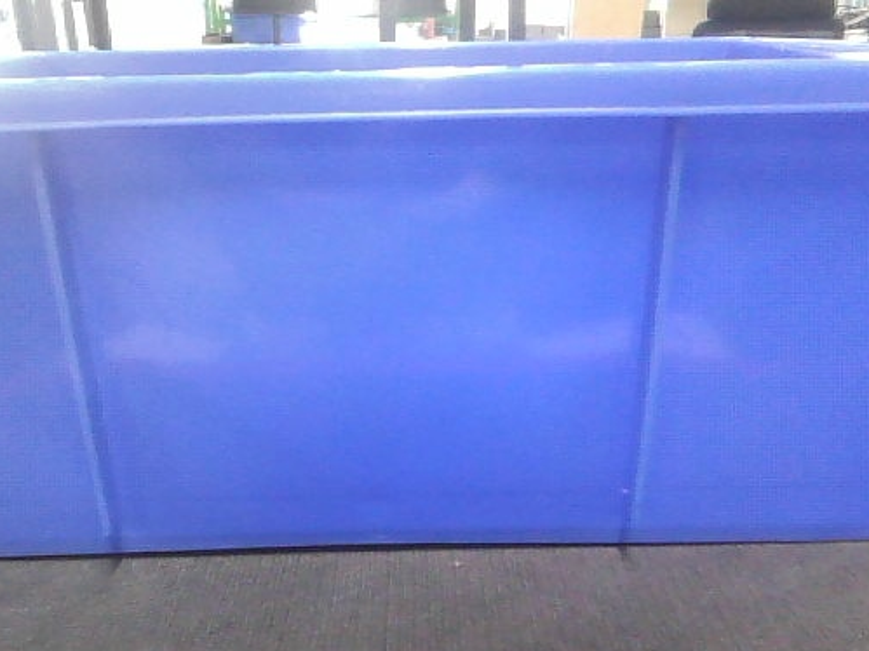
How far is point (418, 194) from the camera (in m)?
0.27
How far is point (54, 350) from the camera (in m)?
0.30
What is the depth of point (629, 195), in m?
0.27
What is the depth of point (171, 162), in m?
0.27
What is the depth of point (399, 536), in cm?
32.7
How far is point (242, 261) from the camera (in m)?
0.28
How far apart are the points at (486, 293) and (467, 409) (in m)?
0.04
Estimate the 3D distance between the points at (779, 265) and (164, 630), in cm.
24.1
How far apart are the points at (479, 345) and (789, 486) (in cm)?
13.0
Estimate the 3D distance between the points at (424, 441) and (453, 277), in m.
0.06
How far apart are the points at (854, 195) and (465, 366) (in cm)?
13.6
